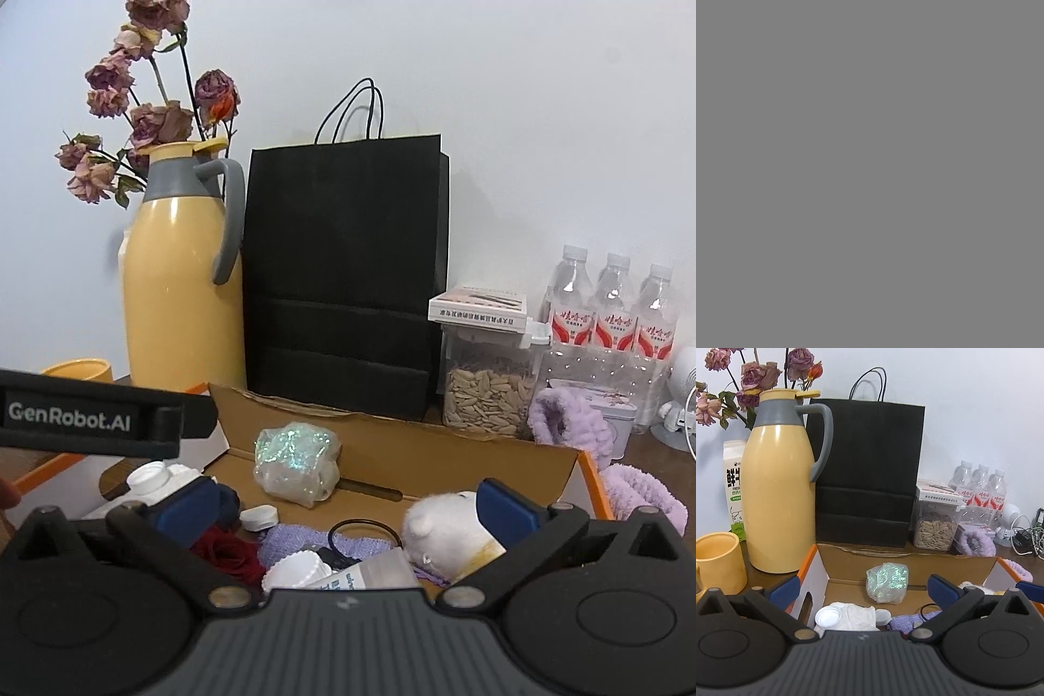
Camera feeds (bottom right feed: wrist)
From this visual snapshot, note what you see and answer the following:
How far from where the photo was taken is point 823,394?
0.452 m

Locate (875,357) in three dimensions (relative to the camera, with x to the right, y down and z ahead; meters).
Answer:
(0.020, -0.457, 0.415)

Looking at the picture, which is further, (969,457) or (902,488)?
(969,457)

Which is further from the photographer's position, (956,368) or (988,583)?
(956,368)

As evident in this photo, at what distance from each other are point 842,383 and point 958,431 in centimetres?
35.0

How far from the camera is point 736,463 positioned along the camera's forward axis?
34.6 cm

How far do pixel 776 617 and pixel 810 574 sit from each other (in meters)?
0.191

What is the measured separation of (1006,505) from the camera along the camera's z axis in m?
0.551

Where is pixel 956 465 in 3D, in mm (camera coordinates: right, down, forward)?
(256, -167, 533)

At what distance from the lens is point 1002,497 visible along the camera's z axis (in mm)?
516

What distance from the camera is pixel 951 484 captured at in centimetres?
54.0

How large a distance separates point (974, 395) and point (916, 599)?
580 mm

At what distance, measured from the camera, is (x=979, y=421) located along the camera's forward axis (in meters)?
0.480

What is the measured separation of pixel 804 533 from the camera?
0.339 m

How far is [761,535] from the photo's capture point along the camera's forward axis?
0.982 feet

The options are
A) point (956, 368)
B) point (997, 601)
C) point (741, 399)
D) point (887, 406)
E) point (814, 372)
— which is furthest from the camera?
point (956, 368)

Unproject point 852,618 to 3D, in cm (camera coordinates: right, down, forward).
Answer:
(-1.9, 10.5, 19.8)

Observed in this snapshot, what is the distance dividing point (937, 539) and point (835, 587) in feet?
0.910

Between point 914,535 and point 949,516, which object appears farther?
point 914,535

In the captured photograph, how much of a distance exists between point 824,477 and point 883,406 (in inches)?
8.13

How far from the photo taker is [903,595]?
0.901 feet

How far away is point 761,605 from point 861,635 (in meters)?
0.050

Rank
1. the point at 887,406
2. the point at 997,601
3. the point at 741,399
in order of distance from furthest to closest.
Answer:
the point at 887,406 → the point at 741,399 → the point at 997,601
